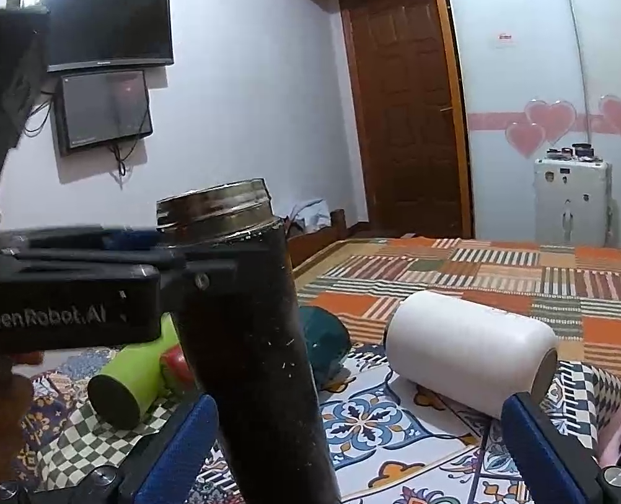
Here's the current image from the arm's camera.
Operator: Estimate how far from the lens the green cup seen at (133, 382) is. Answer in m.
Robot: I'd say 0.33m.
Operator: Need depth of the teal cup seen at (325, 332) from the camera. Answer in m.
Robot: Its depth is about 0.35m.
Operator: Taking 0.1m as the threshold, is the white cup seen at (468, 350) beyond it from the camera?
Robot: Yes
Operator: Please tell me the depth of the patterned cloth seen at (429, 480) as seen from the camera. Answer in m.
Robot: Maybe 0.22m.
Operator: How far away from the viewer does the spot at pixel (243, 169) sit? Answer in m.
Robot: Roughly 2.04m from the viewpoint.
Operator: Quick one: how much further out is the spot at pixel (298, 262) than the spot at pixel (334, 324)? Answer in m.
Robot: Close to 0.99m.
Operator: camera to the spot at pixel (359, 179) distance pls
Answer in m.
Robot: I'd estimate 3.11m.
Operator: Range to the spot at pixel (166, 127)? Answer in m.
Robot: The camera is 1.58m from the spot at pixel (166, 127).
